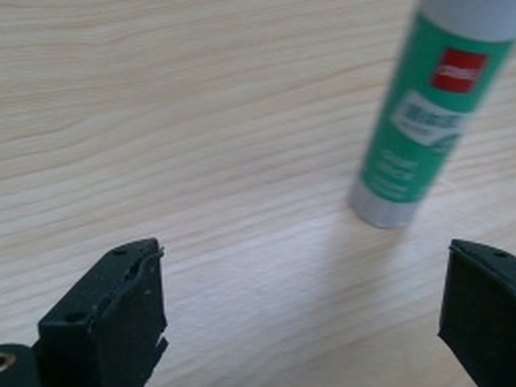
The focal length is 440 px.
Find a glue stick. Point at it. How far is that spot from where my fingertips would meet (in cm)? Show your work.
Where the fingertips would meet: pixel (298, 272), depth ≈ 11.4 cm
Glue stick: pixel (423, 116), depth ≈ 11.6 cm
Forward = object depth - fingertip depth = 11.6 - 11.4 = 0.2 cm
Right of the fingertips ≈ 3.3 cm
Down from the fingertips ≈ -4.1 cm
Total distance = √(forward² + right² + down²) = √(0.2² + 3.3² + (-4.1)²) = 5.3 cm
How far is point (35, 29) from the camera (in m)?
0.203
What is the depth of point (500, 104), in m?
0.198
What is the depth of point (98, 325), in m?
0.065
